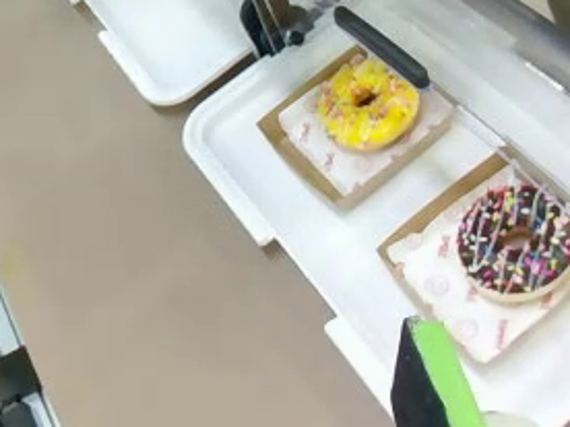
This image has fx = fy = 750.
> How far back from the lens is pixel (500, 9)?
Roughly 26.9 inches
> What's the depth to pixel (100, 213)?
Roughly 29.5 inches
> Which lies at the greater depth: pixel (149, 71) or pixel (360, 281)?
Pixel (149, 71)
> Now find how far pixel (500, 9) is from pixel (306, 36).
Roughly 7.8 inches
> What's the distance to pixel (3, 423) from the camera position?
Roughly 32.1 inches
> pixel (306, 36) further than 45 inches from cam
No
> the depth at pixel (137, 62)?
Roughly 32.3 inches
